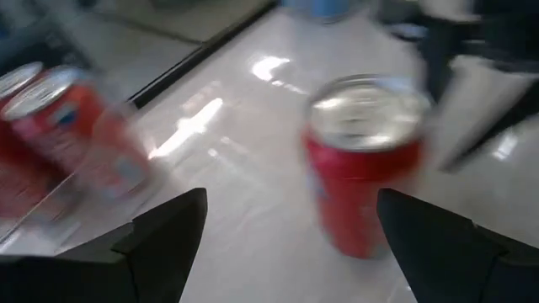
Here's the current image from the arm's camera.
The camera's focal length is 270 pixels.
To be level with the red can near (30, 177), the gripper must still advance 140 mm.
In this image, the red can near (30, 177) sits on the gripper's left.
